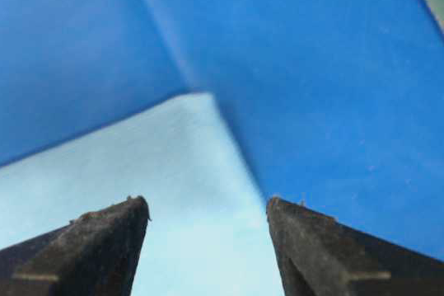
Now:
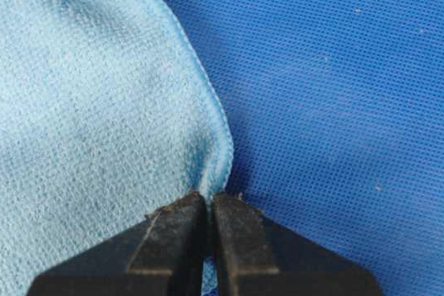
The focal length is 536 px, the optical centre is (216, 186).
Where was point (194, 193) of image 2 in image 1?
moved
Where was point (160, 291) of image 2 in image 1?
on the gripper
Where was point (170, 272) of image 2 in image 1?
on the gripper
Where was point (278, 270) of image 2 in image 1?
on the gripper
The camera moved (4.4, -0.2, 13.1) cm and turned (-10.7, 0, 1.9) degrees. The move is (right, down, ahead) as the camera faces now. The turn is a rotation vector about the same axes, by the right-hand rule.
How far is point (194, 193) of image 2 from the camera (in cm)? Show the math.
Match in image 1: it moved, so can't triangulate
Estimated depth ≈ 14.7 cm
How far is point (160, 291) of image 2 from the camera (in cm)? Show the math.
Match in image 1: it moves with the camera, so can't triangulate
Estimated depth ≈ 8.4 cm
